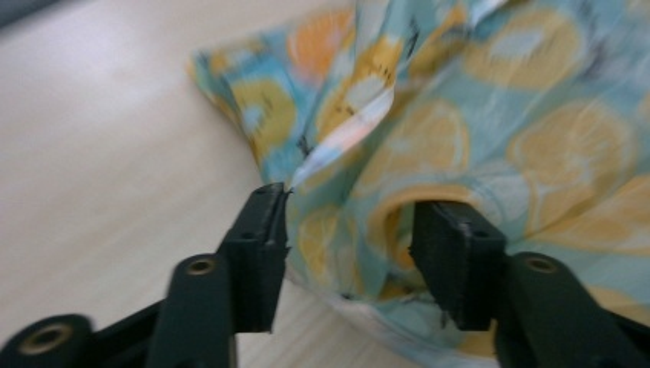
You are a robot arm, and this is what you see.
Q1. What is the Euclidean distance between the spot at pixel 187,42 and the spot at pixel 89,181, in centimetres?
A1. Straight line: 11 centimetres.

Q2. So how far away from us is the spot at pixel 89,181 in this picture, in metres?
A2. Approximately 0.19 metres.

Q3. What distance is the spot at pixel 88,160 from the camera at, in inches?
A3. About 8 inches from the camera.

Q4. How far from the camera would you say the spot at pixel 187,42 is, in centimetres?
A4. Depth: 23 centimetres.

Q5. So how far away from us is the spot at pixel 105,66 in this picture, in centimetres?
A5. Depth: 22 centimetres.

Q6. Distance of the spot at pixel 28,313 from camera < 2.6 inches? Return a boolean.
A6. false

